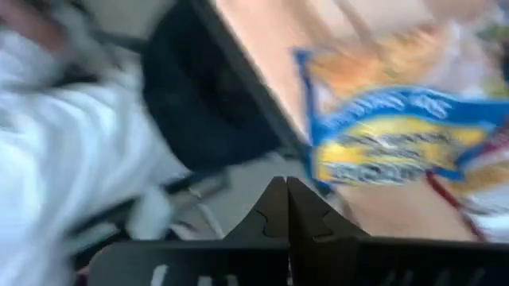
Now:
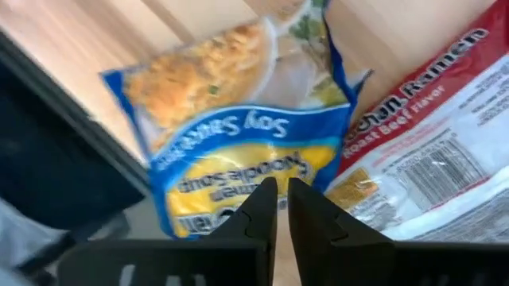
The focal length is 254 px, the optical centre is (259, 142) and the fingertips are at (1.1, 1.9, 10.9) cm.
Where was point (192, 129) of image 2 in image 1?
[363, 99]
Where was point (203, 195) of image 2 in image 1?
[356, 150]
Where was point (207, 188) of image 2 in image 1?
[360, 145]
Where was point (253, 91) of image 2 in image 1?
[423, 77]
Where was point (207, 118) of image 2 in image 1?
[380, 93]
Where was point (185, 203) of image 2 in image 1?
[337, 154]
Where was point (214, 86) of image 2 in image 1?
[390, 69]
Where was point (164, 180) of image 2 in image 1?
[323, 134]
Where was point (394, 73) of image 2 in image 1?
out of view
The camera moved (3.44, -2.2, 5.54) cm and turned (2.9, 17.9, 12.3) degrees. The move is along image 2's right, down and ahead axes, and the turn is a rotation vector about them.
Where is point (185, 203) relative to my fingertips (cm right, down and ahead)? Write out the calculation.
In image 1: (337, 154)
Lens distortion: small
Corrected for the turn = (337, 154) rotated by (-2.9, -17.9, -12.3) degrees = (258, 158)
Disparity in x = 258 - 185 = 73 px
Pixels from centre = 258 - 259 = -1 px
Depth = (focal length · move right - pixels from centre · move ahead) / disparity = (254 · 3.44 - (-1) · 5.54) / 73 = (873.76 - (-5.54)) / 73 = 879.3 / 73 = 12.0 cm
Right of the camera = (x - centre x) · depth / focal length = (185 - 259) · 12.0 / 254 = -3.5 cm
Down from the camera = (y - centre y) · depth / focal length = (203 - 142) · 12.0 / 254 = 2.9 cm
From the fingertips = (right, down, depth) - fingertips = (-3.5, 2.9, 12.0) - (1.1, 1.9, 10.9) = (-4.6, 1.0, 1.1) cm
Between the fingers? maybe
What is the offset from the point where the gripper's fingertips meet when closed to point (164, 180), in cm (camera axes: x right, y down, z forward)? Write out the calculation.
In image 1: (323, 134)
Lens distortion: small
Corrected for the turn = (323, 134) rotated by (-2.9, -17.9, -12.3) degrees = (241, 142)
Disparity in x = 241 - 164 = 77 px
Pixels from centre = 241 - 259 = -18 px
Depth = (focal length · move right - pixels from centre · move ahead) / disparity = (254 · 3.44 - (-18) · 5.54) / 77 = (873.76 - (-99.72)) / 77 = 973.48 / 77 = 12.6 cm
Right of the camera = (x - centre x) · depth / focal length = (164 - 259) · 12.6 / 254 = -4.7 cm
Down from the camera = (y - centre y) · depth / focal length = (180 - 142) · 12.6 / 254 = 1.9 cm
From the fingertips = (right, down, depth) - fingertips = (-4.7, 1.9, 12.6) - (1.1, 1.9, 10.9) = (-5.8, 0.0, 1.7) cm
Between the fingers? no
